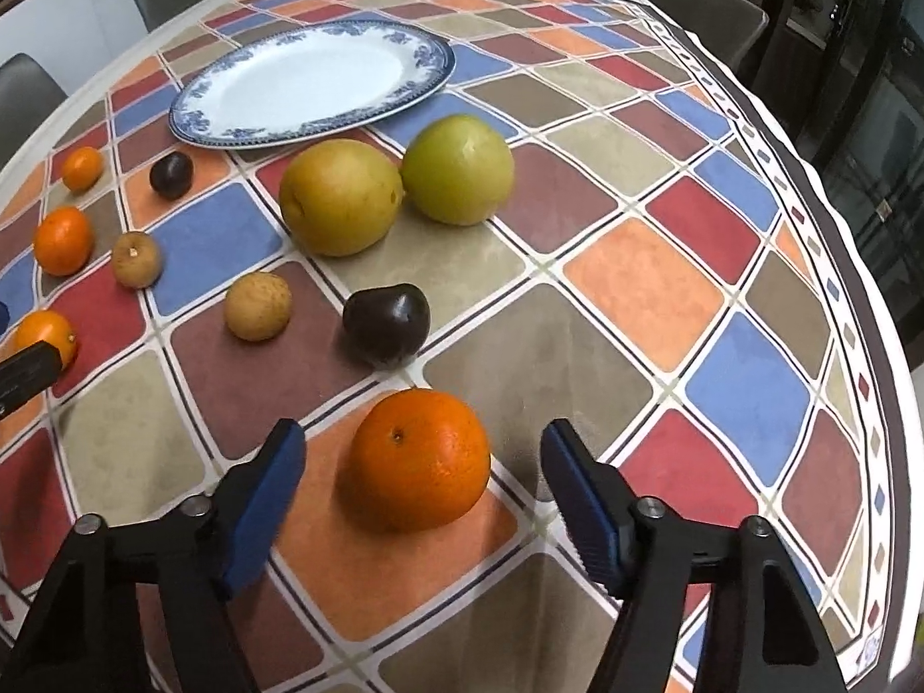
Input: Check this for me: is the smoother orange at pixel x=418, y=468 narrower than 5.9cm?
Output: Yep.
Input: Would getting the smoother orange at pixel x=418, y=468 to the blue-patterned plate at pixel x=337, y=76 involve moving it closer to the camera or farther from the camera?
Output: Farther.
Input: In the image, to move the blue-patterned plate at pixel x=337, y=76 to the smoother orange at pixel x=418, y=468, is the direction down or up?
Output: Down.
